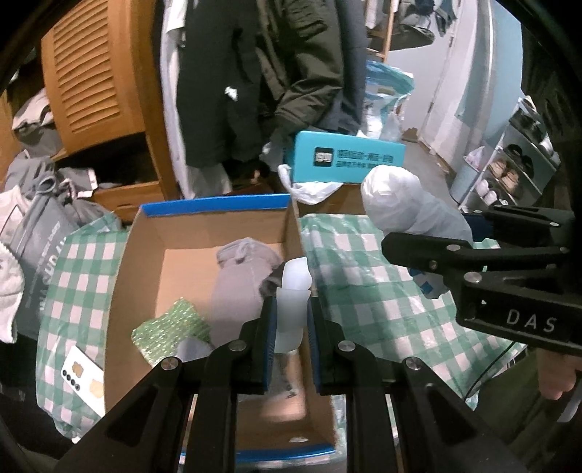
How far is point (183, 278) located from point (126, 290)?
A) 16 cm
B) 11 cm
B)
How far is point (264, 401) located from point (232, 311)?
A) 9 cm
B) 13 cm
B)
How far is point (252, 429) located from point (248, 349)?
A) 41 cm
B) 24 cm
B)
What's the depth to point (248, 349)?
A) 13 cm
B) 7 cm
B)
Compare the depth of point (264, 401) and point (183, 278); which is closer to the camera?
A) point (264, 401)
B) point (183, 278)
A)
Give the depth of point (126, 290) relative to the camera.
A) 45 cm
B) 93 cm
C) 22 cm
C)
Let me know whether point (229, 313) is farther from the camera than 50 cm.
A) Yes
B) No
B)
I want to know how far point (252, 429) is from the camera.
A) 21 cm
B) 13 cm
A)
